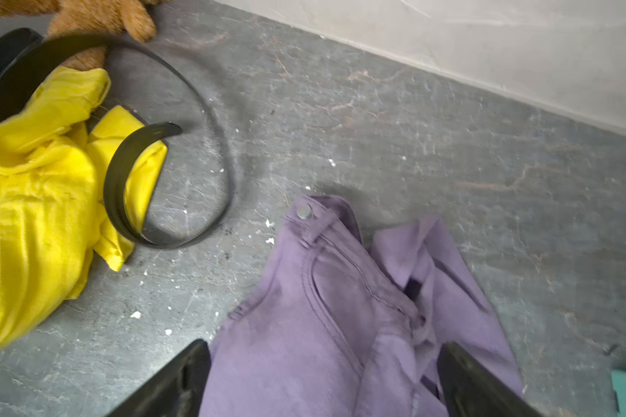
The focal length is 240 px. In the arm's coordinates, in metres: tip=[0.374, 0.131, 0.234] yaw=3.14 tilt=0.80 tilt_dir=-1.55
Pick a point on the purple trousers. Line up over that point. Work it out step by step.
Purple trousers: at (313, 297)
Going straight down, the gripper lands at: (334, 319)
Gap right in the image ≈ -0.022 m
Gap up in the image ≈ 0.023 m
Image right, in the arm's axes = (cos(yaw), sin(yaw)) = (cos(3.14), sin(3.14)) = (-1.000, 0.002)
Image up, in the arm's axes = (-sin(yaw), cos(yaw)) = (-0.002, -1.000)
Move = gap right × image right + gap up × image up = -0.022 × (-1.000, 0.002) + 0.023 × (-0.002, -1.000) = (0.022, -0.023) m
Target = tip + move = (0.374, 0.131) + (0.022, -0.023) = (0.396, 0.108) m
Length of the move = √(0.022² + (-0.023)²) = 0.032 m
Lined up already (within 0.02 m)? 0.032 ≥ 0.02, so no
